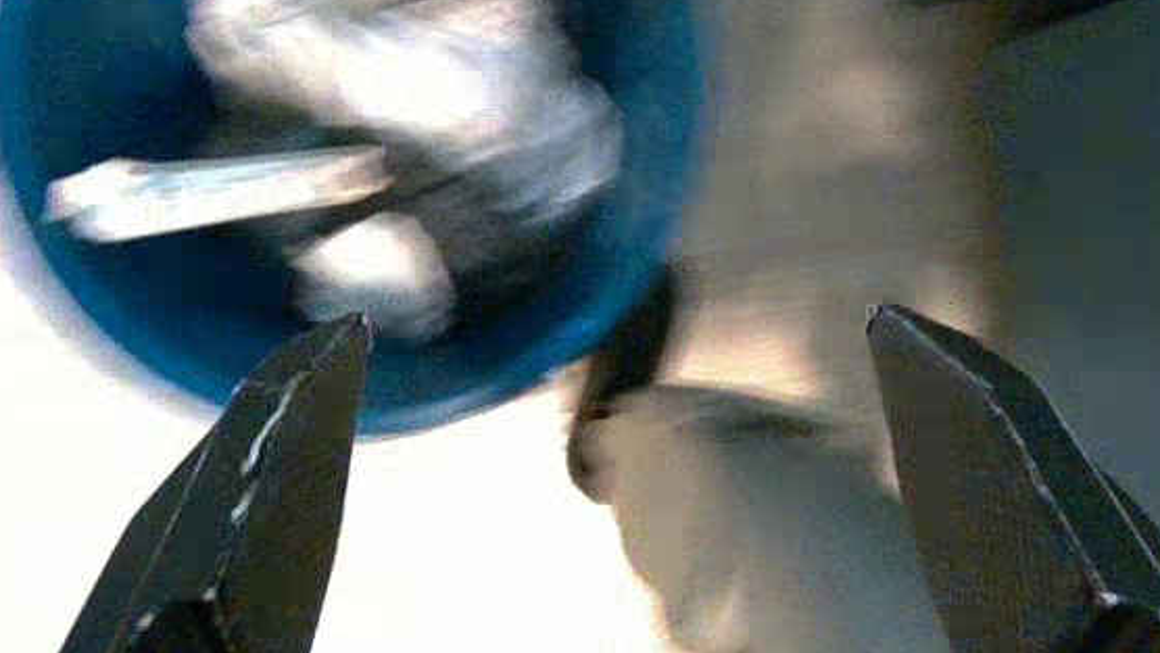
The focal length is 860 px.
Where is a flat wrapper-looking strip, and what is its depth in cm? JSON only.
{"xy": [215, 186], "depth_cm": 41.4}
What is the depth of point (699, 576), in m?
0.254
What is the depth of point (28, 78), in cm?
37.7
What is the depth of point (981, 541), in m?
0.083
